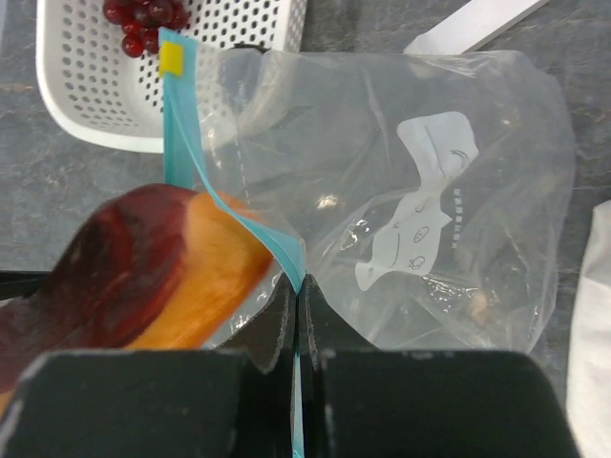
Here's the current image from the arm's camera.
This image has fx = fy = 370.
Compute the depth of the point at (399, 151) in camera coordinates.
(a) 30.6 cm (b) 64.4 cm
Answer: a
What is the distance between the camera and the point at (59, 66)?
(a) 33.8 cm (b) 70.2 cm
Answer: a
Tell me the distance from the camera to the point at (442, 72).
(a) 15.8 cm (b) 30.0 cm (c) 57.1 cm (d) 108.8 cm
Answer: b
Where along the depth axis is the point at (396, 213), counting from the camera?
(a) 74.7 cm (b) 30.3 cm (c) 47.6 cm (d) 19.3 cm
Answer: b
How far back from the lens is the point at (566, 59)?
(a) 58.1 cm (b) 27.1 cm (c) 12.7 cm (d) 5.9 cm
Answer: b
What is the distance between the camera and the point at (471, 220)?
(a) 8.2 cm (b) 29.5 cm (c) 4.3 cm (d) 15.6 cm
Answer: b
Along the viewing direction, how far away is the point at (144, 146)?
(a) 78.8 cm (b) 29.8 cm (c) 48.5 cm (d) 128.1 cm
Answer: b
